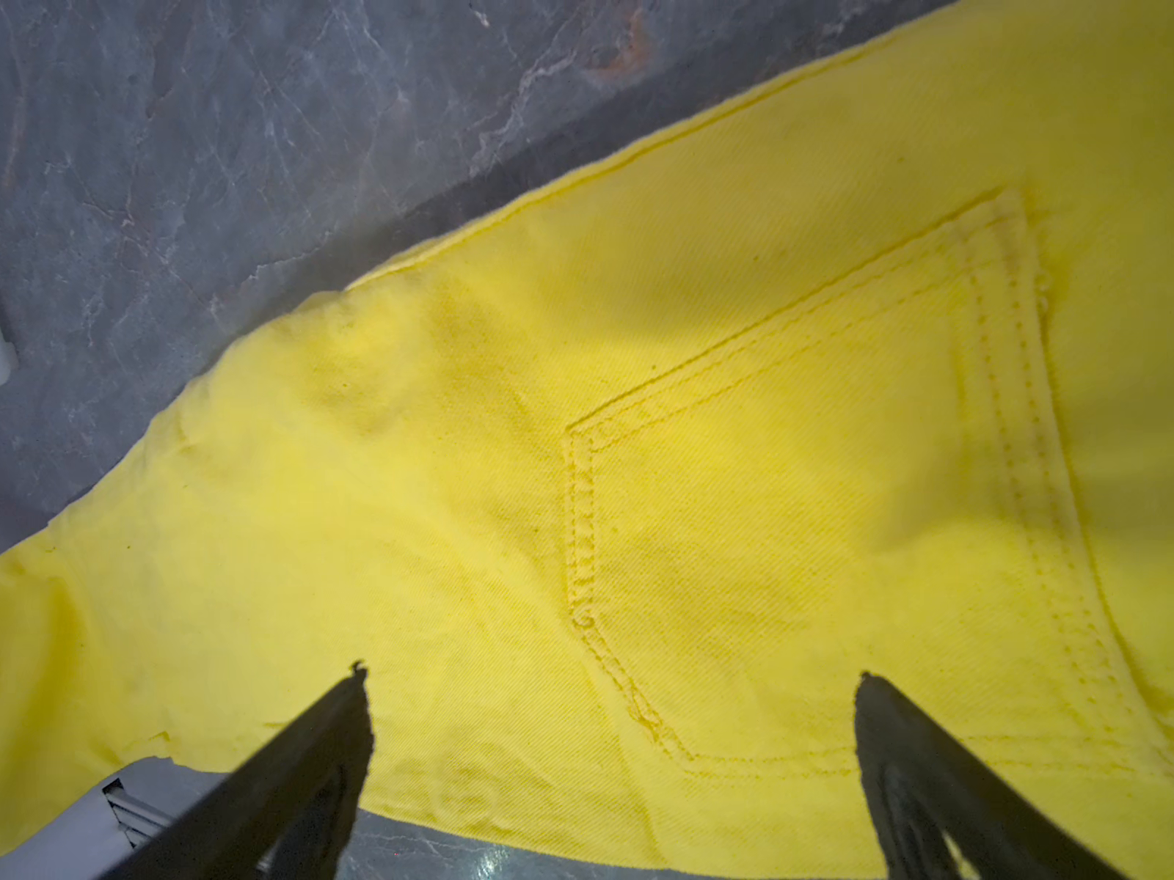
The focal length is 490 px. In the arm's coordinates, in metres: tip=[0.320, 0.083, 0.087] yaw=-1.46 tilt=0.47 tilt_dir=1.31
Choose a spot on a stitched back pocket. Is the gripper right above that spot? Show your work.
Stitched back pocket: pixel (851, 496)
Going straight down, the gripper lands at: (684, 557)
Gap right in the picture ≈ 0.040 m
Gap up in the picture ≈ 0.024 m
Picture right, in the arm's axes = (cos(yaw), sin(yaw)) = (cos(-1.46), sin(-1.46)) = (0.111, -0.994)
Picture up, in the arm's axes = (-sin(yaw), cos(yaw)) = (0.994, 0.111)
Move = gap right × picture right + gap up × picture up = 0.040 × (0.111, -0.994) + 0.024 × (0.994, 0.111) = (0.028, -0.037) m
New position = tip + move = (0.320, 0.083) + (0.028, -0.037) = (0.348, 0.046) m
Length of the move = √(0.028² + (-0.037)²) = 0.046 m
Lined up (within 0.02 m)? 0.046 ≥ 0.02, so no
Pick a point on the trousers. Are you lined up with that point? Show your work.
Trousers: pixel (737, 382)
Going straight down, the gripper lands at: (684, 557)
Gap right in the picture ≈ 0.011 m
Gap up in the picture ≈ 0.049 m
Picture right, in the arm's axes = (cos(yaw), sin(yaw)) = (cos(-1.46), sin(-1.46)) = (0.111, -0.994)
Picture up, in the arm's axes = (-sin(yaw), cos(yaw)) = (0.994, 0.111)
Move = gap right × picture right + gap up × picture up = 0.011 × (0.111, -0.994) + 0.049 × (0.994, 0.111) = (0.050, -0.005) m
New position = tip + move = (0.320, 0.083) + (0.050, -0.005) = (0.370, 0.078) m
Length of the move = √(0.050² + (-0.005)²) = 0.050 m
Lined up (within 0.02 m)? 0.050 ≥ 0.02, so no
